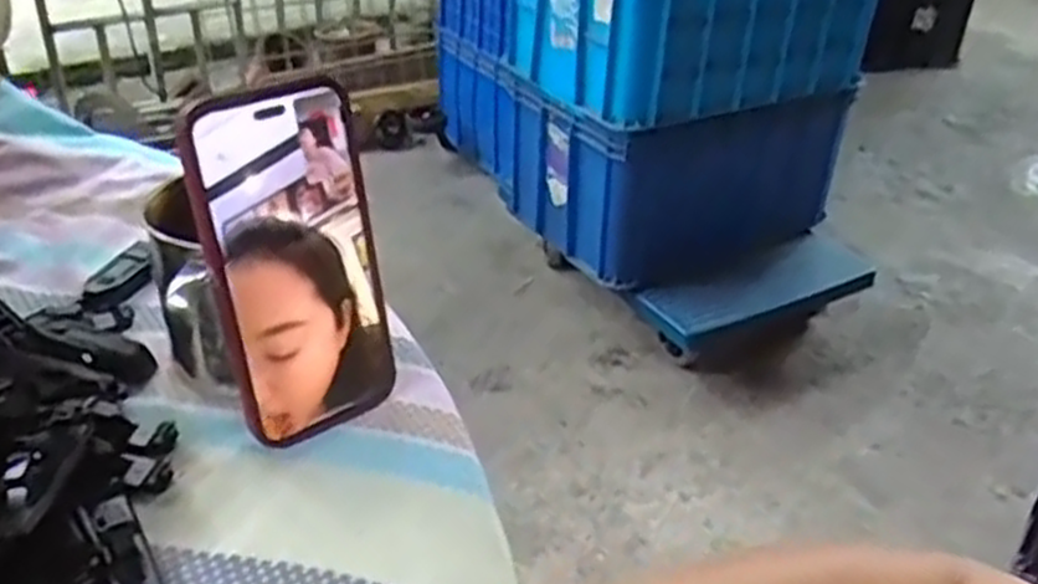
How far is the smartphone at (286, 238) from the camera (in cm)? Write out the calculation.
Edges: (254, 89), (325, 430)
Real span across the line of sight ≈ 15.6 cm
Span in the image = √((325 − 254)² + (430 − 89)²) = 348 px
Focal length ≈ 940 px
Distance from the camera = focal length × real span ÷ span in the image = 940 × 15.6 ÷ 348 = 42.1 cm
